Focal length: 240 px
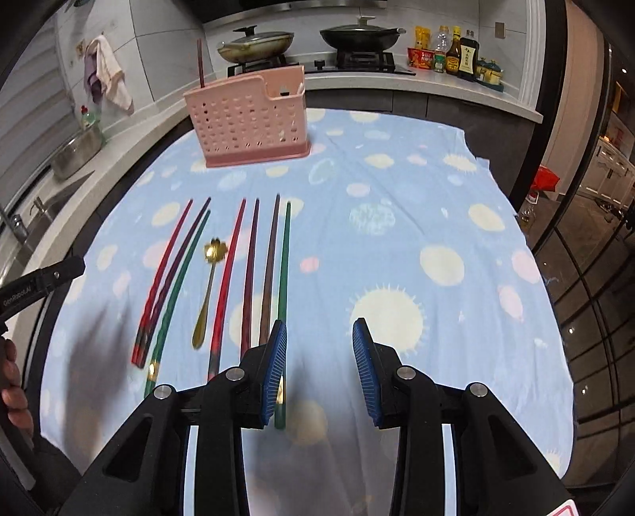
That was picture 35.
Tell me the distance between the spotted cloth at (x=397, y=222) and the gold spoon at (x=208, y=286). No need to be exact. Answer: 0.21 metres
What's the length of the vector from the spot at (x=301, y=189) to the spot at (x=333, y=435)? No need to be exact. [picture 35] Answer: 0.27 metres
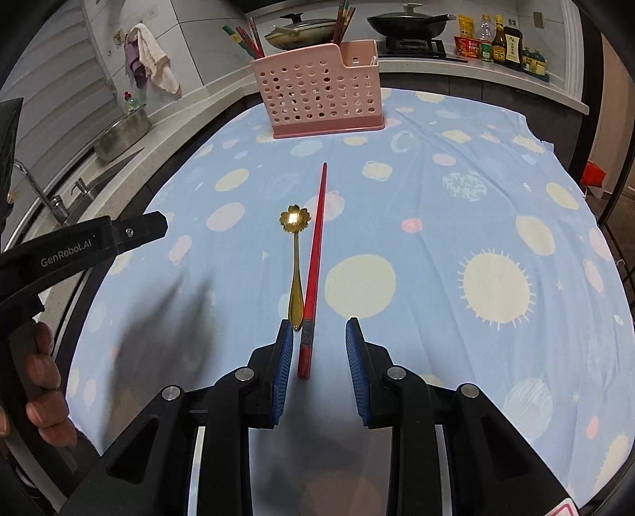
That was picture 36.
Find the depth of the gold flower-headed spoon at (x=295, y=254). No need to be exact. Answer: 0.21 metres
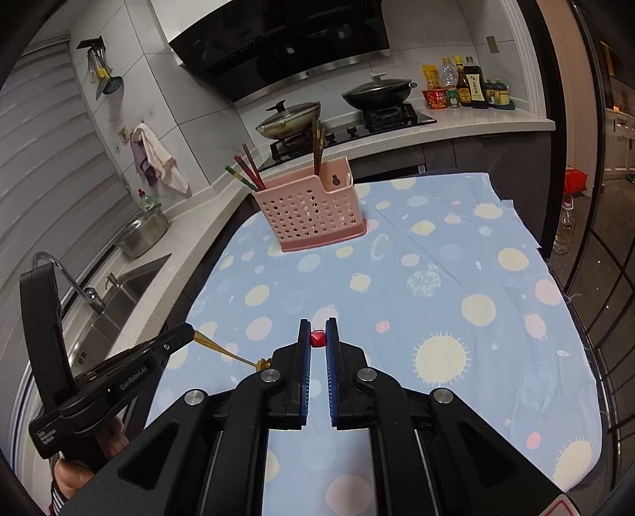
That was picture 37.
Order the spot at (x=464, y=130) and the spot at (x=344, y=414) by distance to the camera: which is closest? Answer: the spot at (x=344, y=414)
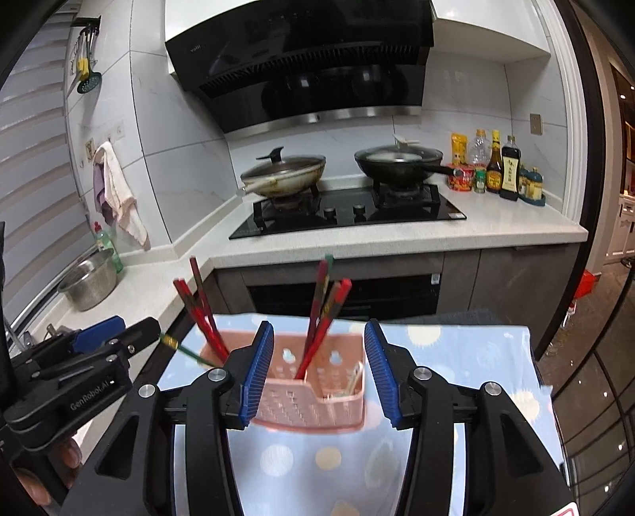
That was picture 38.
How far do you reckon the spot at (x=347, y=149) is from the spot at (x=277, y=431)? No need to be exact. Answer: 1.08 metres
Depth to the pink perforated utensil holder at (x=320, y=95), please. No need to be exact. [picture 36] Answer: 0.30 metres
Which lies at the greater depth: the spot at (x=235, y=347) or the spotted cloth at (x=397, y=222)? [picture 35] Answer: the spotted cloth at (x=397, y=222)
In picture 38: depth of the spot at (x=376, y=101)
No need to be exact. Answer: 0.82 metres
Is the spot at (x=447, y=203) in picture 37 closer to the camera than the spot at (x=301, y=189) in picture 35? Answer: no
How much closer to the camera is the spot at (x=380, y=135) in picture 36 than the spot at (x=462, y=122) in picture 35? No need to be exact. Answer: 0.34 metres
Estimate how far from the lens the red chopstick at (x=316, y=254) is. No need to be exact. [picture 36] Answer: 0.20 metres
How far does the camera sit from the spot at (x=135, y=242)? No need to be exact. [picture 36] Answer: 0.12 metres
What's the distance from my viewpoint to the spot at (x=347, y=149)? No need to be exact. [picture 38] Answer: 1.03 metres
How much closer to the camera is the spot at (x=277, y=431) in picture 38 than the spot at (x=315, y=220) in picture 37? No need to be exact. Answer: 0.17 metres
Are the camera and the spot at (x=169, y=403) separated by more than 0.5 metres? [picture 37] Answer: no
